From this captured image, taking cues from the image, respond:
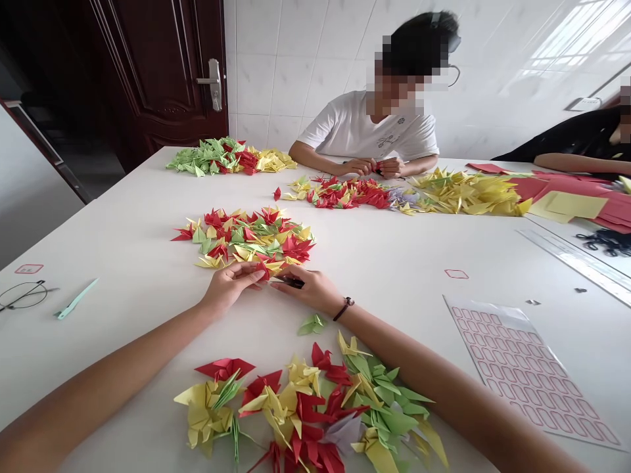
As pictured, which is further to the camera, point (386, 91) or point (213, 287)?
point (386, 91)

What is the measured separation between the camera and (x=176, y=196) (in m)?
0.514

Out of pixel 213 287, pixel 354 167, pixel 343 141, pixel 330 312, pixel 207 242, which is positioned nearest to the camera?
pixel 213 287

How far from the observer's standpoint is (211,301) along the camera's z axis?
0.844 feet

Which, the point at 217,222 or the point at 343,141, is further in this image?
the point at 343,141

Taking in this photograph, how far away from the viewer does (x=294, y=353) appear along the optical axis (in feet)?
0.950

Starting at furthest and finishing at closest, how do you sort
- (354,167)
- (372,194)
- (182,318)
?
(354,167), (372,194), (182,318)

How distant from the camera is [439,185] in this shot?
2.784ft

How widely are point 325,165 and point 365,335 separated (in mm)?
746

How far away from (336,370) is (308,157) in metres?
0.864

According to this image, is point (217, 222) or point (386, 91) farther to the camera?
point (386, 91)

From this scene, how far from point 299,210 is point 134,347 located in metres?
0.518

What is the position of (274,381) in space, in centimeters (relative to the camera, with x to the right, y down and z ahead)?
(-5.0, 23.7, 25.1)

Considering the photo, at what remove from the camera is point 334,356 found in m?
0.294

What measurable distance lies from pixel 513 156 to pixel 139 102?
98.31 inches

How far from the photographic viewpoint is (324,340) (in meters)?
0.314

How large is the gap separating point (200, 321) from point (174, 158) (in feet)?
2.724

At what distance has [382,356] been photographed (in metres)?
0.306

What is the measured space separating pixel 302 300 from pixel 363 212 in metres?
0.422

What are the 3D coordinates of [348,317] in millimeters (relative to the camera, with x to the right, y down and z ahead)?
(42, 152, 319)

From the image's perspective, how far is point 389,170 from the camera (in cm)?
79.5

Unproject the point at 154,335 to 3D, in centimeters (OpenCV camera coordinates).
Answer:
(-19.3, 16.2, 20.9)

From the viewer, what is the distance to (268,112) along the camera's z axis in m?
1.599
